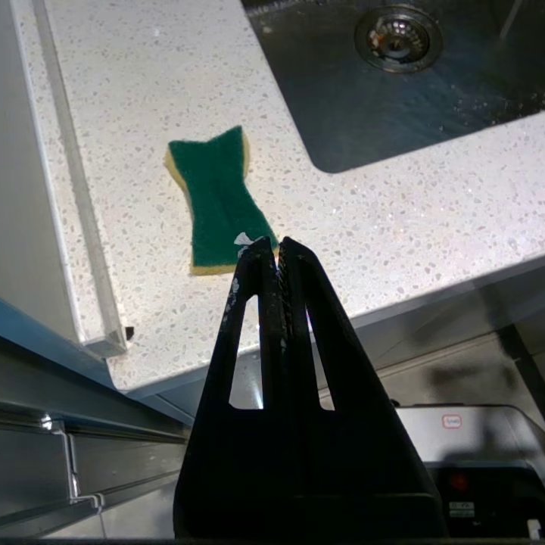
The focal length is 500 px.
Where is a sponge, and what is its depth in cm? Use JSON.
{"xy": [204, 163], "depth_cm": 32.8}
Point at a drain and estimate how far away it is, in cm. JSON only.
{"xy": [400, 35], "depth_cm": 67.0}
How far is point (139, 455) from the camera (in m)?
0.537
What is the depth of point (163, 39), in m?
0.379
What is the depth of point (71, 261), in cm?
27.8
